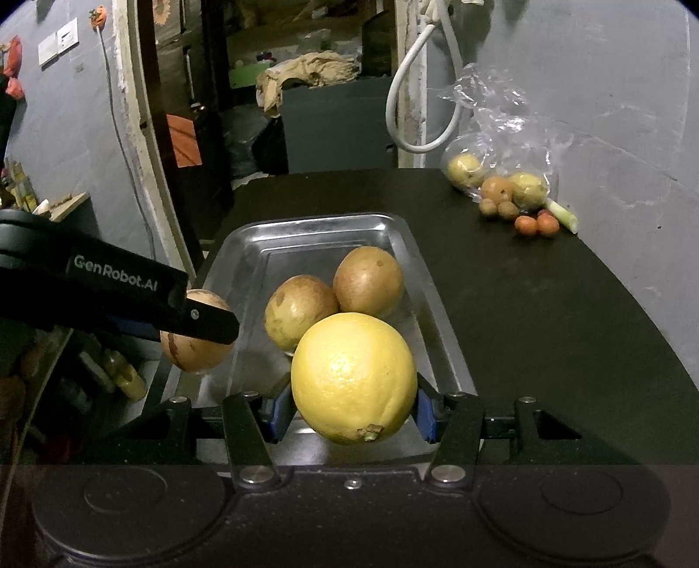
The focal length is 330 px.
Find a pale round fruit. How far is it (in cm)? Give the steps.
Position in the image: (304, 298)
Opposite edges: (268, 334), (325, 283)
Span in pixels = sqrt((325 - 268)^2 + (334 - 283)^2) = 76 px
Real span: about 5.3 cm
Depth = focal length * real span / span in pixels = 330 * 5.3 / 76 = 23.0 cm
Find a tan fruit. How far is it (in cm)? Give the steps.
Position in the image: (367, 282)
Opposite edges: (334, 275), (402, 286)
Span in pixels = sqrt((402 - 334)^2 + (286 - 275)^2) = 69 px
Real span: about 5.2 cm
Depth = focal length * real span / span in pixels = 330 * 5.2 / 69 = 24.9 cm
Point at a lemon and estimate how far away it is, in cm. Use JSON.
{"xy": [353, 367], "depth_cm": 11.1}
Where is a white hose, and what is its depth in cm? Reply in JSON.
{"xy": [452, 44], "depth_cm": 48.5}
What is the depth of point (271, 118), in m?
1.422
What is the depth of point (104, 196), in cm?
73.8
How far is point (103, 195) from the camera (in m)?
0.736
